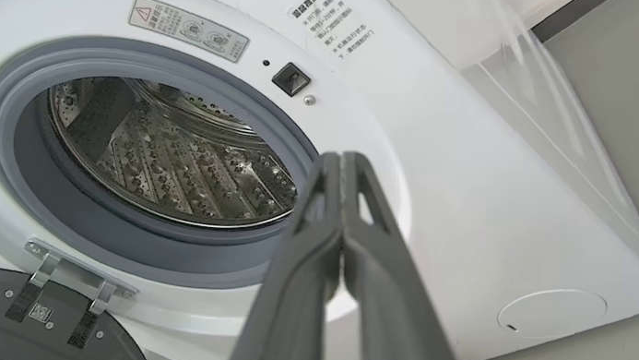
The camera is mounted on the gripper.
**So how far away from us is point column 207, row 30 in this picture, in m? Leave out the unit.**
0.319

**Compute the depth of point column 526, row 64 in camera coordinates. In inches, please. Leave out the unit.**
21.5

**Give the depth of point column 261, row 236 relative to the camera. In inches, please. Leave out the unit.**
23.3

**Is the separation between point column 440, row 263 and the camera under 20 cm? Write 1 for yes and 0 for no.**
0

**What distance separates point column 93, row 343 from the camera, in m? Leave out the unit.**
0.567

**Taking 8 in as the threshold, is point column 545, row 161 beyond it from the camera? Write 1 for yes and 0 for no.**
1

